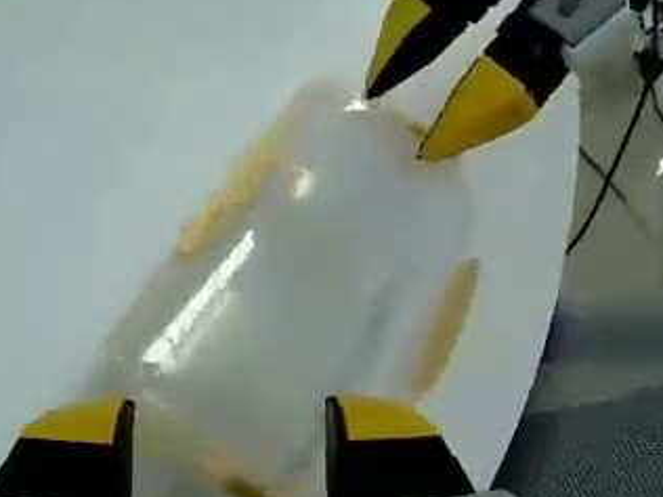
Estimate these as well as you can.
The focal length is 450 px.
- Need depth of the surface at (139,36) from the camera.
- 25.5 centimeters, roughly.
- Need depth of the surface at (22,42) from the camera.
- 21.8 centimeters, roughly.
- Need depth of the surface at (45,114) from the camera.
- 21.3 centimeters, roughly.
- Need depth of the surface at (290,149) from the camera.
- 27.0 centimeters, roughly.
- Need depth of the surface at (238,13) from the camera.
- 29.4 centimeters, roughly.
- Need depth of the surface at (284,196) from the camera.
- 25.8 centimeters, roughly.
